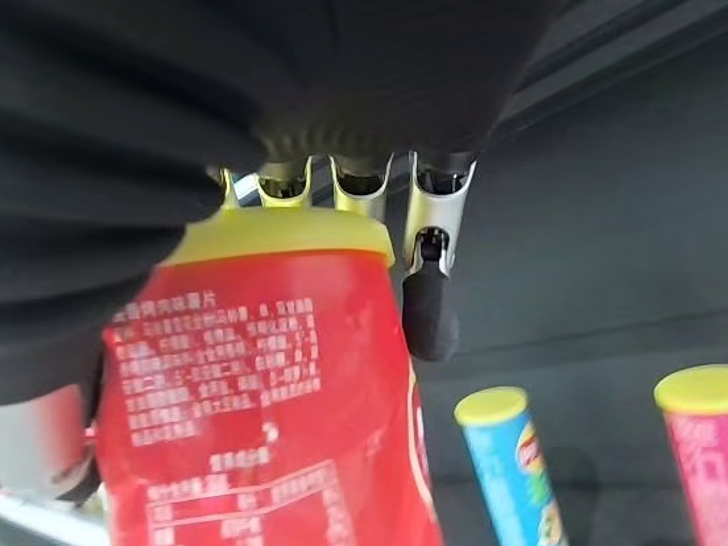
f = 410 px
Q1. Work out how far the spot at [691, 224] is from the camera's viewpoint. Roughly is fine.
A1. ~45cm.

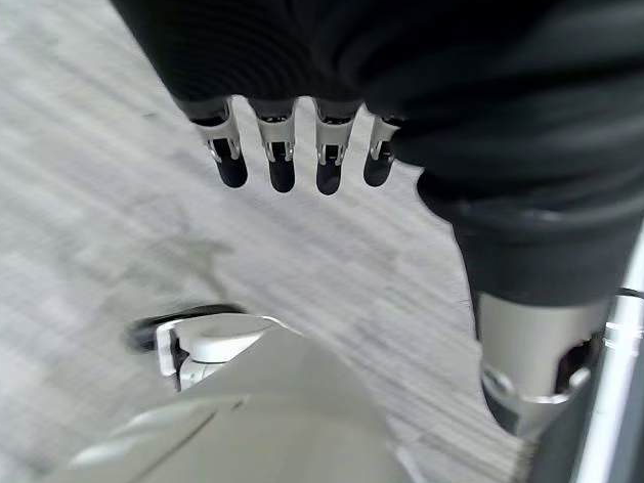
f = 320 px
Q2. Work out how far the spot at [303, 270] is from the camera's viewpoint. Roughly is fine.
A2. ~65cm.

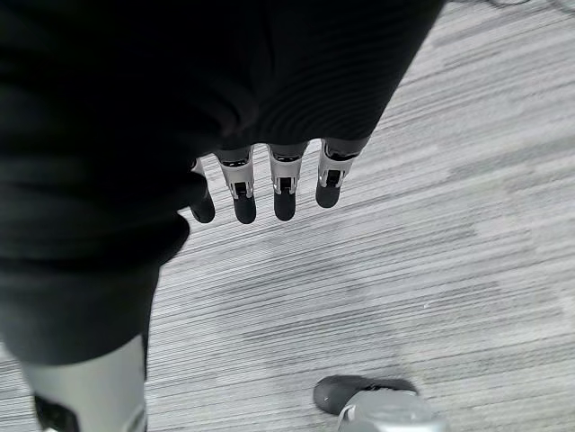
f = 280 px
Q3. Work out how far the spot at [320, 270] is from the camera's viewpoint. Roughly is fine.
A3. ~57cm.

